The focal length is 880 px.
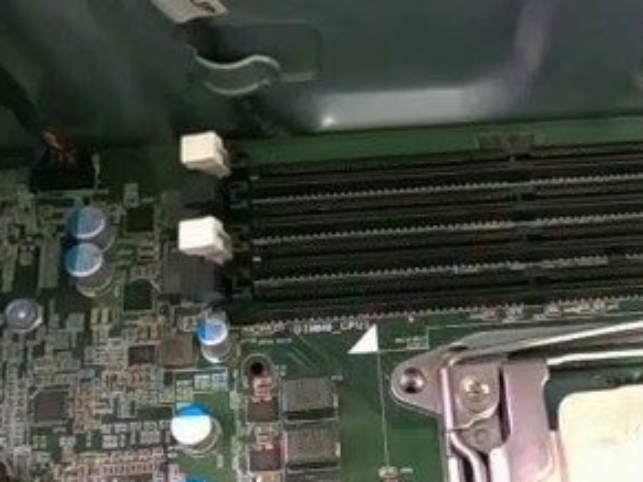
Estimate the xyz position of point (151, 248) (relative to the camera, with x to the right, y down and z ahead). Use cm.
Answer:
(-3.8, 0.2, 20.3)

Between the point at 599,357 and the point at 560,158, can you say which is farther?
the point at 560,158

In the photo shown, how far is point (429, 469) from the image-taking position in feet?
0.582

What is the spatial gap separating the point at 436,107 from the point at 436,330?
0.056 m

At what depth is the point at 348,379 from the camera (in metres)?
0.187

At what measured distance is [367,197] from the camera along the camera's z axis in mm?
204

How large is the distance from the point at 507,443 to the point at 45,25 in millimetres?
123

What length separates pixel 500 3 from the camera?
0.602 ft

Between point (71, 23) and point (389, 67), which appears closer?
point (71, 23)

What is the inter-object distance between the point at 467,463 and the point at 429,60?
0.293 feet

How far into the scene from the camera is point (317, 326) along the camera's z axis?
0.634 feet

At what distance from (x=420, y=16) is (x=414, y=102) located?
0.095ft

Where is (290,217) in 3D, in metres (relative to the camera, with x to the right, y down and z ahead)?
(-0.007, -0.005, 0.200)

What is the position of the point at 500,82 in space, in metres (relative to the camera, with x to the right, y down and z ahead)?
(0.042, -0.037, 0.206)

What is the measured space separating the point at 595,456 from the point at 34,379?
0.392 ft

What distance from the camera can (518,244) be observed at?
0.196 meters

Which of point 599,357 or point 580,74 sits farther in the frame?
point 580,74

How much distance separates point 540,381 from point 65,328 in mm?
104

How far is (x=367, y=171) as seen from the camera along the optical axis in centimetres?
20.6

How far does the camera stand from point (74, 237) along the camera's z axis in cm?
19.9

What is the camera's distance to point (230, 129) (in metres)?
0.215
